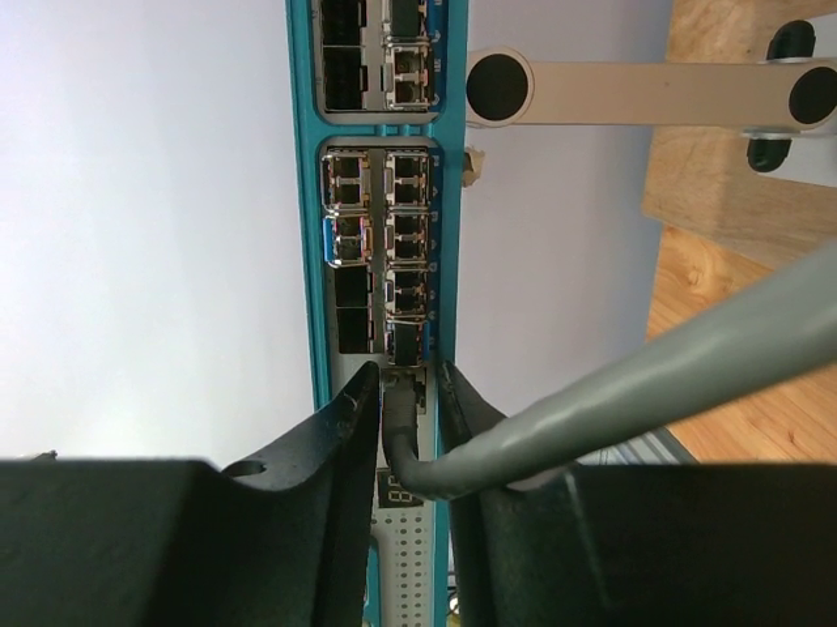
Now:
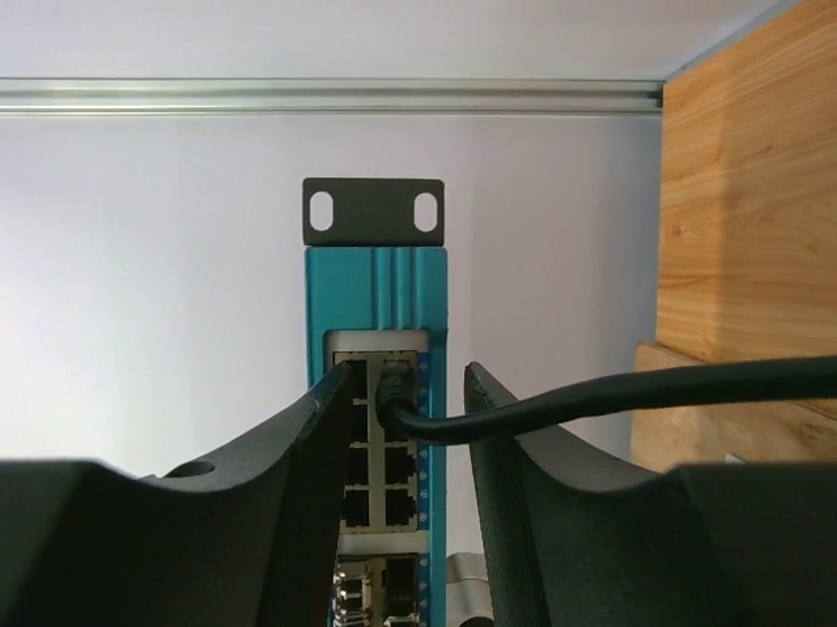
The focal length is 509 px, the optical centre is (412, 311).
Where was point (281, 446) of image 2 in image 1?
on the gripper
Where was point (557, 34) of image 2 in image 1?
out of view
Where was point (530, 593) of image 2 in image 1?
on the gripper
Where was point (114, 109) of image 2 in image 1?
out of view
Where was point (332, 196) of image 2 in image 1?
moved
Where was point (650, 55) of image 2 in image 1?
out of view
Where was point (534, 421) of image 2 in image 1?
on the gripper
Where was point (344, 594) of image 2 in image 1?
moved
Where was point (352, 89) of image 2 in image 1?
out of view
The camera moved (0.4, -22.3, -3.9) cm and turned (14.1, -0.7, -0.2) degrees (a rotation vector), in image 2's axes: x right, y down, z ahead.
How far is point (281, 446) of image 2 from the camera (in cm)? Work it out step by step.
In image 1: it moves with the camera, so can't triangulate
Depth ≈ 8.8 cm
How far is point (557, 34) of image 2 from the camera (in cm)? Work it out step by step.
In image 1: out of view, so can't triangulate
Depth ≈ 44.3 cm
